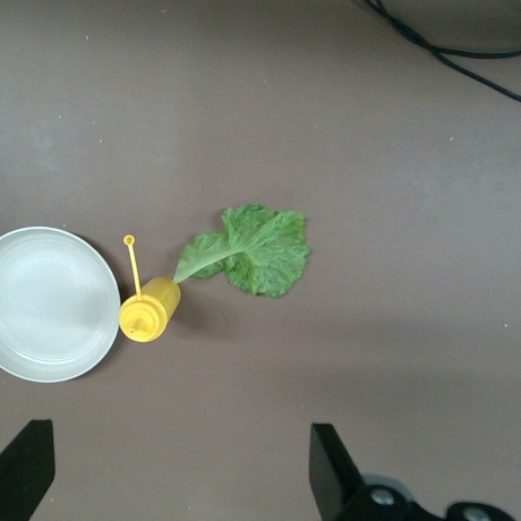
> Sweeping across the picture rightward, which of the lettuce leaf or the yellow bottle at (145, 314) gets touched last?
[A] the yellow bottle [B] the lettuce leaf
[B] the lettuce leaf
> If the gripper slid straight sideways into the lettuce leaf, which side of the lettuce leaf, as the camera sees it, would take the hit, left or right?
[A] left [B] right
[A] left
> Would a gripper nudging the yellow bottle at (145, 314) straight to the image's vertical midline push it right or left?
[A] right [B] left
[A] right
